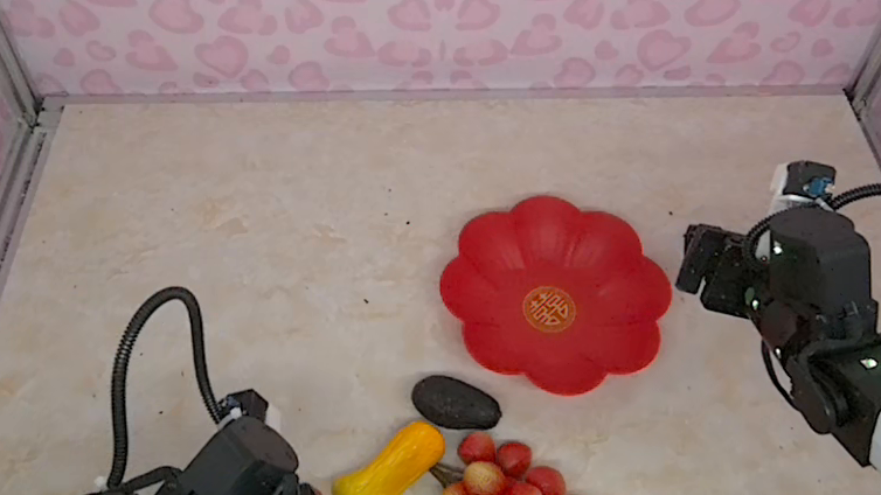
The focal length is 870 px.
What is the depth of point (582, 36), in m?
1.201
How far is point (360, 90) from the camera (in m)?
1.265
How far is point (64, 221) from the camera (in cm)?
111.2
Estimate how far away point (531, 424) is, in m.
0.924
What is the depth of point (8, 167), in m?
1.222
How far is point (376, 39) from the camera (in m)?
1.199
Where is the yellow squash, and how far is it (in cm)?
(363, 490), 84.1 cm
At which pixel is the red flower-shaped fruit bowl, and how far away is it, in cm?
(561, 298), 102.3 cm
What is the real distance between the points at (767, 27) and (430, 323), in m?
0.625
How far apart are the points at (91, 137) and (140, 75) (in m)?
0.113
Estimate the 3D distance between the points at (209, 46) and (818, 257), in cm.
84.4
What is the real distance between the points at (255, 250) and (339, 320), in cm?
14.8
